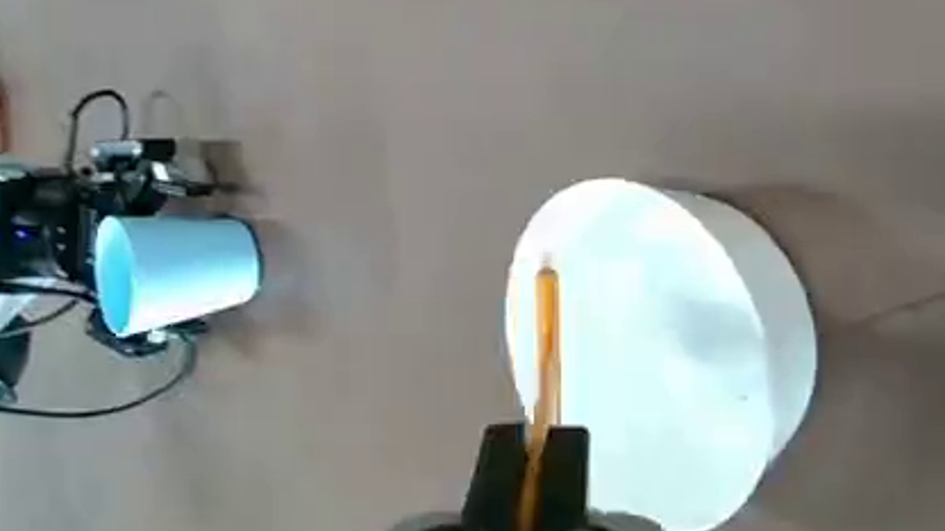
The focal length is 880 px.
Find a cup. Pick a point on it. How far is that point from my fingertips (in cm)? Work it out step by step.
Where the fingertips would meet: at (542, 463), depth: about 15.6 cm
Cup: at (166, 271), depth: about 53.3 cm
Forward = object depth - fingertip depth = 53.3 - 15.6 = 37.7 cm
Right of the fingertips: about -25.0 cm
Down from the fingertips: about 1.6 cm
Total distance = sqrt(forward^2 + right^2 + down^2) = sqrt(37.7^2 + (-25.0)^2 + 1.6^2) = 45.3 cm
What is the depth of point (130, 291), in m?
0.525
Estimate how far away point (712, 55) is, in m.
0.308
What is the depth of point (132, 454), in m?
0.826
